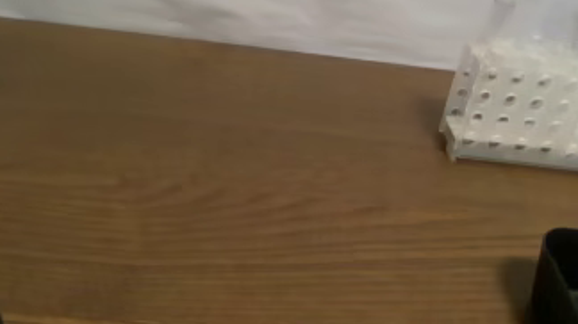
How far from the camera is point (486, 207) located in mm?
435

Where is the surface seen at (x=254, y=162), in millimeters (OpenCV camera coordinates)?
(-26, 0, 443)

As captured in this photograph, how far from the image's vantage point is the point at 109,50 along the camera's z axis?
22.47 inches

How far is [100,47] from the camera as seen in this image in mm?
572

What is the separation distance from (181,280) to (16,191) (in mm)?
134

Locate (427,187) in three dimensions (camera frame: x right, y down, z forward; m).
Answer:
(0.107, 0.019, 0.447)

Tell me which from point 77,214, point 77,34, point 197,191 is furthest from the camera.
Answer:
point 77,34

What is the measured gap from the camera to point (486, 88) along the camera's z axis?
44.9 centimetres

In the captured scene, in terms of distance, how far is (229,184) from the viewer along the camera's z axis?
1.371 feet

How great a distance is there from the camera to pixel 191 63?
572 millimetres

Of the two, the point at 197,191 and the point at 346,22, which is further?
the point at 346,22

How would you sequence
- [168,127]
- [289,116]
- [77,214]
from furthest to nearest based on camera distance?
1. [289,116]
2. [168,127]
3. [77,214]

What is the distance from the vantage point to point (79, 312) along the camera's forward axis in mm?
309

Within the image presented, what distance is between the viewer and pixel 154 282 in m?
0.332

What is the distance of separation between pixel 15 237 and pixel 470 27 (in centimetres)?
48.7

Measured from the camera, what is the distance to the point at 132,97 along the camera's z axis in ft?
1.639

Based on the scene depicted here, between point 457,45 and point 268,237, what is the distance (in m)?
0.366

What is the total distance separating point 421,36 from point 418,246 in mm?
307

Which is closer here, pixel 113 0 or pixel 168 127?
pixel 168 127

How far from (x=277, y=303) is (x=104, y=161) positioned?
176 mm

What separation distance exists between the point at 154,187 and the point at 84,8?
29.8 cm

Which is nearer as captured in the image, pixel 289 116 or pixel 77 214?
pixel 77 214

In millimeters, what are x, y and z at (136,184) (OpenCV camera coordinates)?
(-106, 15, 404)
